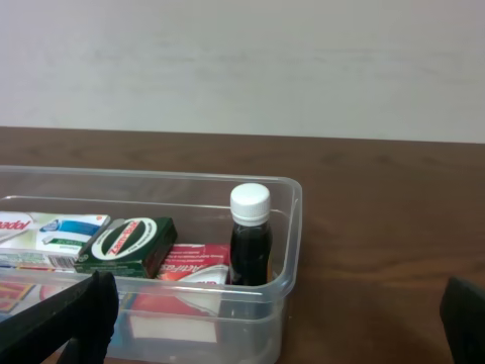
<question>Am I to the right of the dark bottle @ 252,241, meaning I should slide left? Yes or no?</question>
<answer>yes</answer>
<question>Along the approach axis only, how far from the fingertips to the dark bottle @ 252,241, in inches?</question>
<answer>5.3 inches</answer>
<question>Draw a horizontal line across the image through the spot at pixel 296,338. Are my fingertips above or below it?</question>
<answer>above</answer>
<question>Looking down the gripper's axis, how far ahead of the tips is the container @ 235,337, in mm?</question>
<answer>89 millimeters</answer>
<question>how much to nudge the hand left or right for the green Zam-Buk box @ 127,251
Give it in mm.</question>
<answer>126 millimeters to the left</answer>
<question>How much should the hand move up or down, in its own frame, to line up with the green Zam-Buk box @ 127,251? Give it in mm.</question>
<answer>95 millimeters down</answer>
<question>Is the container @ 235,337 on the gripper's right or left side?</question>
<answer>left</answer>
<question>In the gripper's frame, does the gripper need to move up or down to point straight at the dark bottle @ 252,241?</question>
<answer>down</answer>
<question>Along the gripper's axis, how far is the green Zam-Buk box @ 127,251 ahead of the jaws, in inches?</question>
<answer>5.9 inches</answer>
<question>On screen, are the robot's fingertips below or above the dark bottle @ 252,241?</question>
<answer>below</answer>
